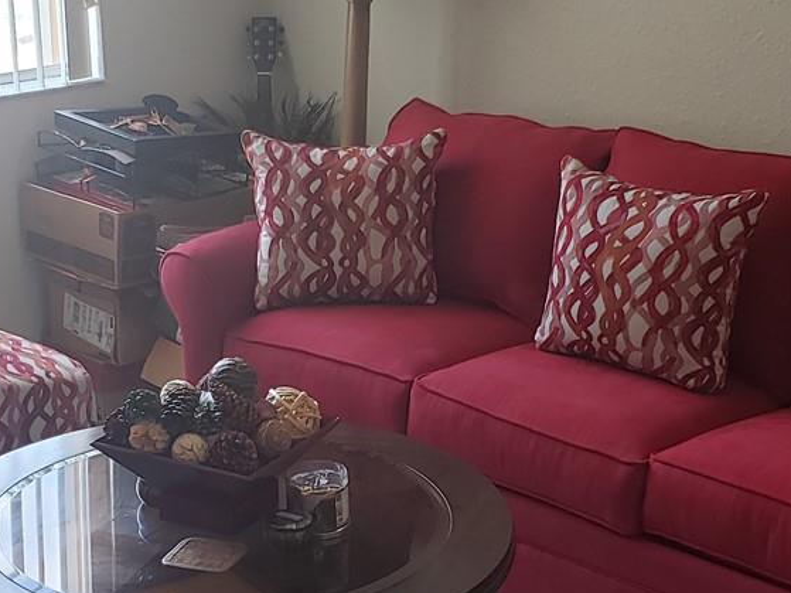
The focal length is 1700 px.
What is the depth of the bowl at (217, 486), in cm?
272.4
